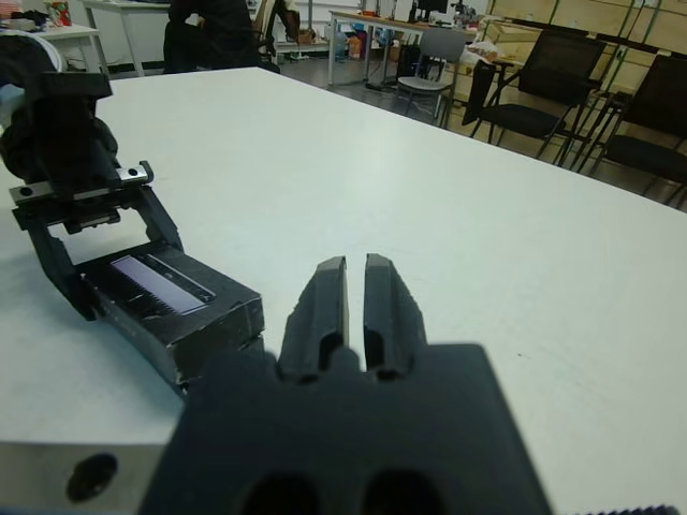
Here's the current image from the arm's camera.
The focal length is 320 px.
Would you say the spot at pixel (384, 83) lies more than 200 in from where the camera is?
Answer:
No
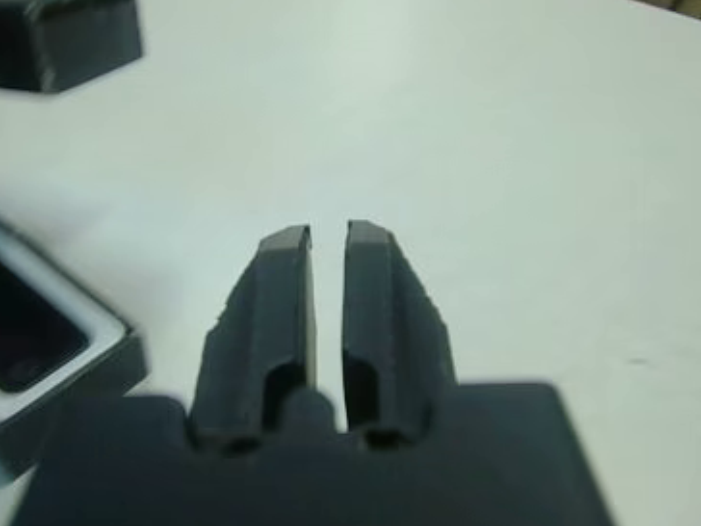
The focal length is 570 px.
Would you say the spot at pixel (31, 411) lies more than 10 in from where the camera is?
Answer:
No
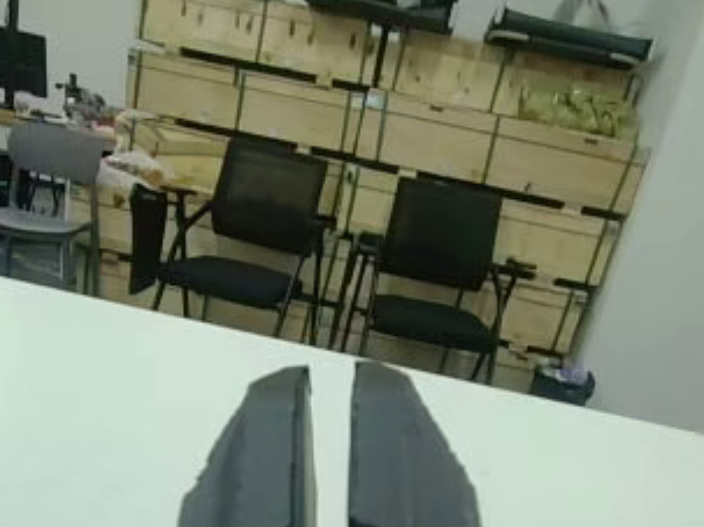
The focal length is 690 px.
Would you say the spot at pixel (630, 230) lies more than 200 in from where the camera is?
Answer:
No
